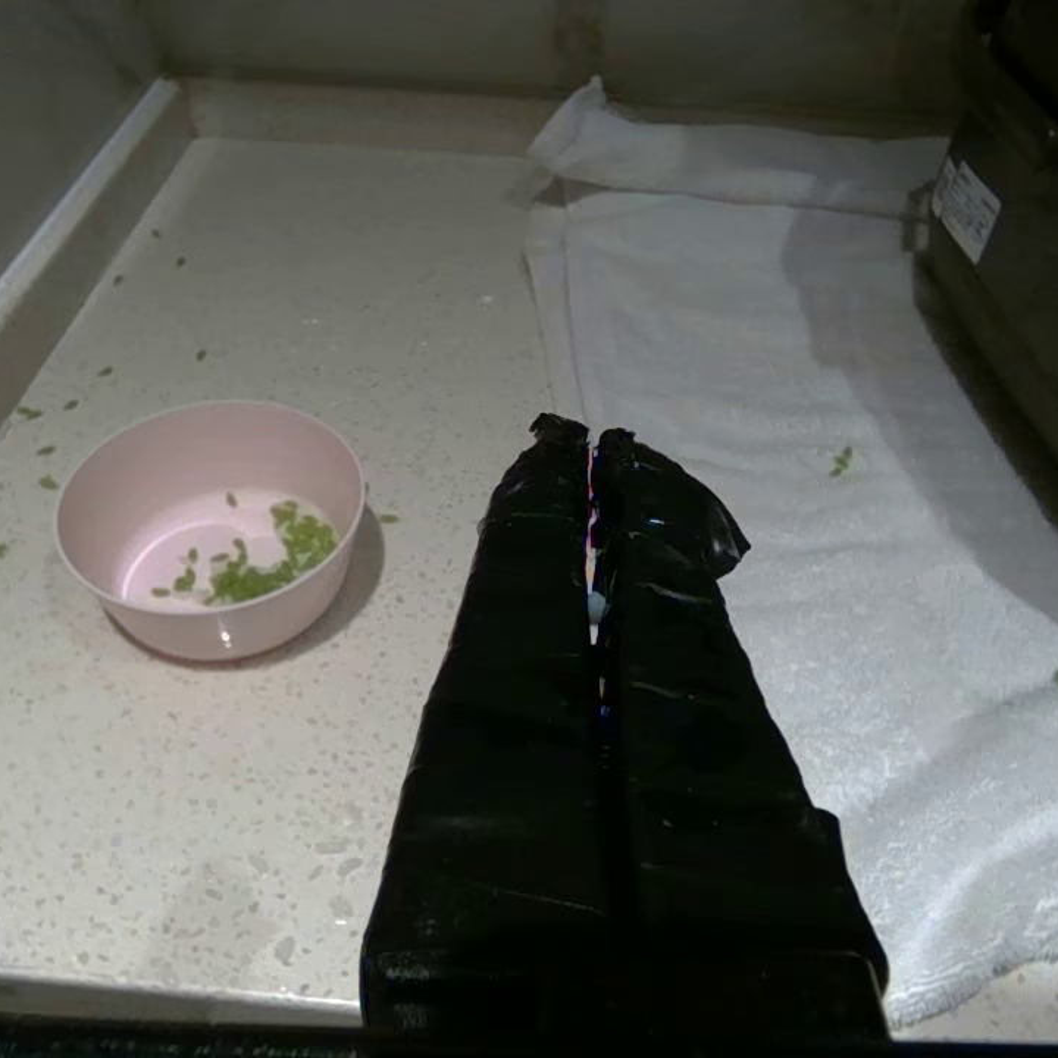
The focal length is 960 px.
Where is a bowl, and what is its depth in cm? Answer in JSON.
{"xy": [177, 487], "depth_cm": 42.0}
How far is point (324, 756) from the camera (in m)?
0.352
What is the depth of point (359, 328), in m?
0.535
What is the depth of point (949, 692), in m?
0.372
